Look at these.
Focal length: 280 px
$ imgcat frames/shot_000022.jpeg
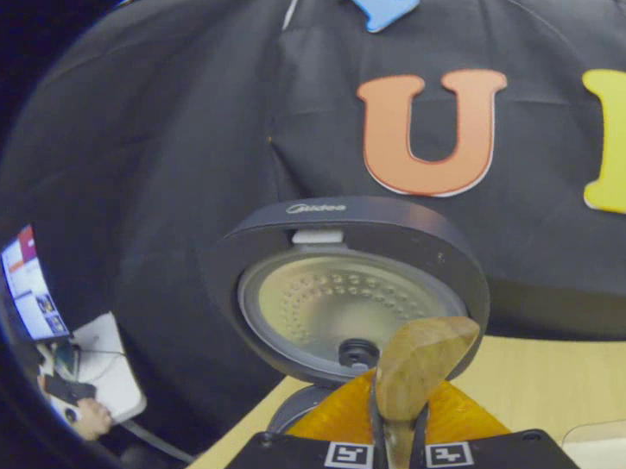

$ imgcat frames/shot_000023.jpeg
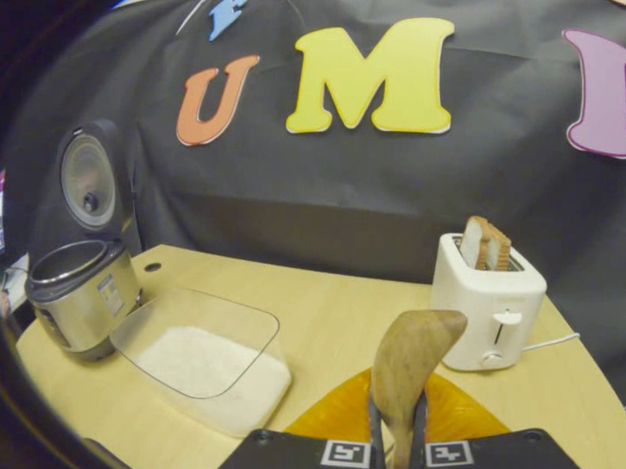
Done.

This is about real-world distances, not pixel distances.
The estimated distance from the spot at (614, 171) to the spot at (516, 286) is 36.2 centimetres.
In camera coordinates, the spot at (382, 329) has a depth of 42.9 centimetres.
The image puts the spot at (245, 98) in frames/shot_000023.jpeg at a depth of 63.0 centimetres.
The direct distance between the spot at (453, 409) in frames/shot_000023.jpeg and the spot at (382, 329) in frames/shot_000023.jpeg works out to 37.0 centimetres.
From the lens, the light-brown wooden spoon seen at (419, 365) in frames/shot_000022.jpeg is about 8.8 centimetres away.
